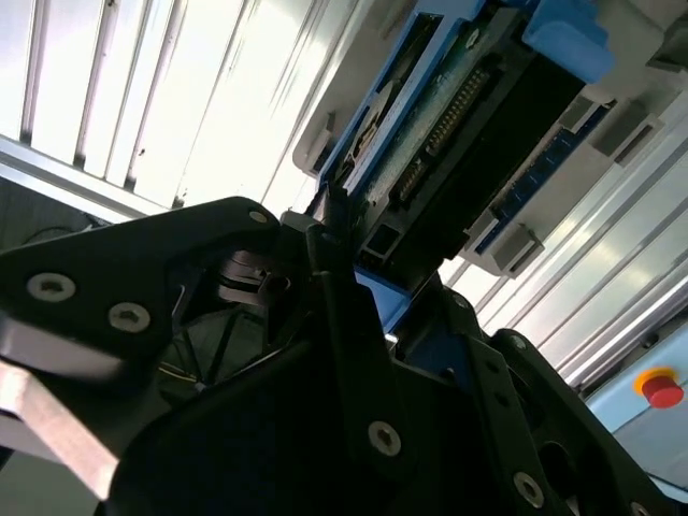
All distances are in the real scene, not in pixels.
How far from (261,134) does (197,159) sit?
5.6 cm

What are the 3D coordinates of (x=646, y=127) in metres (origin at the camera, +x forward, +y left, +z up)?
(0.279, -0.202, 0.085)

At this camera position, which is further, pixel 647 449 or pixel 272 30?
pixel 647 449

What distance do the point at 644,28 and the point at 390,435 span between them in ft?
0.545

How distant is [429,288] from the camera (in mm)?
132

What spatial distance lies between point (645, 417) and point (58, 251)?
0.525 metres

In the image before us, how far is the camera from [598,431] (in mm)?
95

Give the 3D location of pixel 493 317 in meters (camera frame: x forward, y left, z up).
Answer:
(0.404, -0.144, -0.058)

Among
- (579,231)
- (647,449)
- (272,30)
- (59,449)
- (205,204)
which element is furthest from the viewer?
(647,449)

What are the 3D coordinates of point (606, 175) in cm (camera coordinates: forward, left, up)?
(32.7, -20.5, 6.2)

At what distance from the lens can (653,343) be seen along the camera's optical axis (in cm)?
38.9

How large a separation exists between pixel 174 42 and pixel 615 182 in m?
0.341

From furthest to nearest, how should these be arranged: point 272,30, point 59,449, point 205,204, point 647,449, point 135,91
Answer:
point 647,449, point 135,91, point 272,30, point 205,204, point 59,449

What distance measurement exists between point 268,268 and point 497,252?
0.287 m

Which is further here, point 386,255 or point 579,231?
point 579,231

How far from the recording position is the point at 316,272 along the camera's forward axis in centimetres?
9.8

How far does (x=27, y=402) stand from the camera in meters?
0.063

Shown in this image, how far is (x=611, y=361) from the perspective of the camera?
0.429 m

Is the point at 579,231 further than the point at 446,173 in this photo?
Yes

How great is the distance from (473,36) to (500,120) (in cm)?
2.8

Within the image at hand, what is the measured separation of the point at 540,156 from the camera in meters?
0.309

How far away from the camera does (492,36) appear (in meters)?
0.101

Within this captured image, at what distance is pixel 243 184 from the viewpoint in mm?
339
